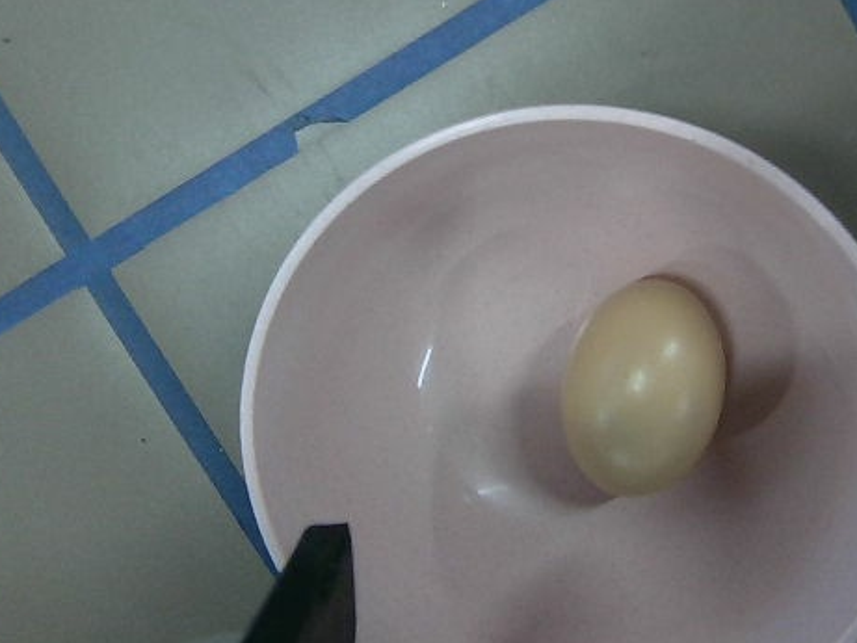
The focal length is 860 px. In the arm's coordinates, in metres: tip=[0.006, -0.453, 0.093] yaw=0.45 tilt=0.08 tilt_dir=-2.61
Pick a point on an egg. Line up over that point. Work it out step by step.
Egg: pixel (646, 378)
Spot straight below the gripper: (612, 433)
Error right in the picture: about 0.008 m
Error up in the picture: about 0.014 m
Picture right, in the arm's axes = (cos(yaw), sin(yaw)) = (cos(0.45), sin(0.45)) = (0.900, 0.435)
Picture up, in the arm's axes = (-sin(yaw), cos(yaw)) = (-0.435, 0.900)
Move = error right * picture right + error up * picture up = 0.008 * (0.900, 0.435) + 0.014 * (-0.435, 0.900) = (0.001, 0.016) m
New position = tip + move = (0.006, -0.453) + (0.001, 0.016) = (0.007, -0.437) m
Length of the move = sqrt(0.001^2 + 0.016^2) = 0.016 m
Lined up already (within 0.02 m)? 0.016 < 0.02, so yes
